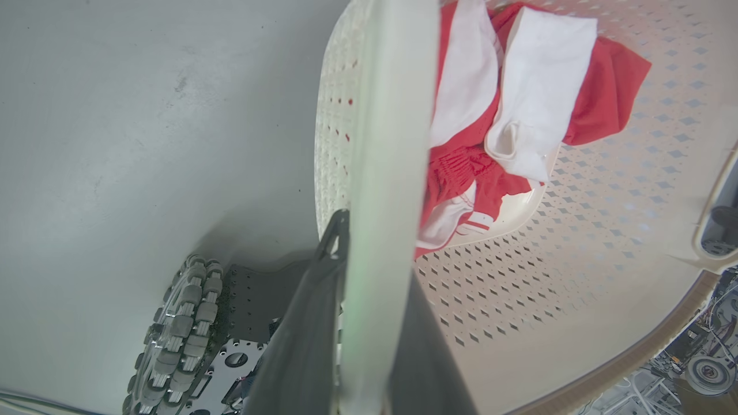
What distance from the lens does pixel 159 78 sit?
0.22 meters

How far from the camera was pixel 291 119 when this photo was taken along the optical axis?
0.27 metres

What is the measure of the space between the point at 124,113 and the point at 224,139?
7.8 centimetres

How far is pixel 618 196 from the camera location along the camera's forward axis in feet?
0.83

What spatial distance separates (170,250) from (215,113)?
145mm

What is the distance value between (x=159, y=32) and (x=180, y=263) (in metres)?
0.21

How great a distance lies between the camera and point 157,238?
26.9 cm

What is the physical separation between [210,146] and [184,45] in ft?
0.27

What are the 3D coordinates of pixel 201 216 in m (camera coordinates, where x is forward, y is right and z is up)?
(0.273, -0.162, -0.017)

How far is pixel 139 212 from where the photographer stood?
10.03 inches

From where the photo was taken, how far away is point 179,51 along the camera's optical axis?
219 mm

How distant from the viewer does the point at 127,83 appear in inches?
8.61

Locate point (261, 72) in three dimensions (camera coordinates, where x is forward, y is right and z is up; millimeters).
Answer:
(244, -93, 110)

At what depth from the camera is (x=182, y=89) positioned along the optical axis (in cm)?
22.9

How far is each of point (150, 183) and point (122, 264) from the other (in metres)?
0.10

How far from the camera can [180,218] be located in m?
0.27

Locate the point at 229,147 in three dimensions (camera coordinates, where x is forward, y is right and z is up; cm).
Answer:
(25.8, -12.7, 4.8)

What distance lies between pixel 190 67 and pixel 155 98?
3.9 cm
